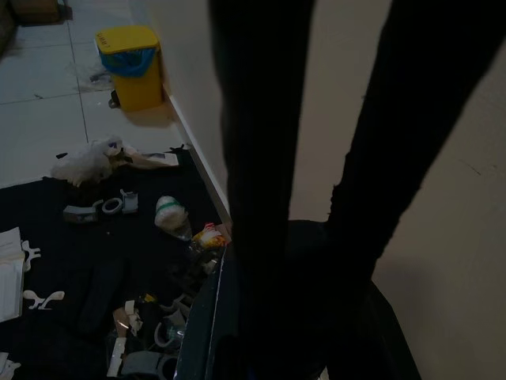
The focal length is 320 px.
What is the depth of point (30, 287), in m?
0.452
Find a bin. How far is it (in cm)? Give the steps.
Pixel: (129, 59)
Edge pixels: (110, 72), (158, 61)
Apparent span = √((158 − 110)² + (72 − 61)²) = 49 px
Actual span ≈ 10.7 cm
Distance from the camera = focal length × actual span ÷ apparent span = 320 × 10.7 ÷ 49 = 69.9 cm
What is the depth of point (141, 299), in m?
0.445
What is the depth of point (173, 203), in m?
0.535
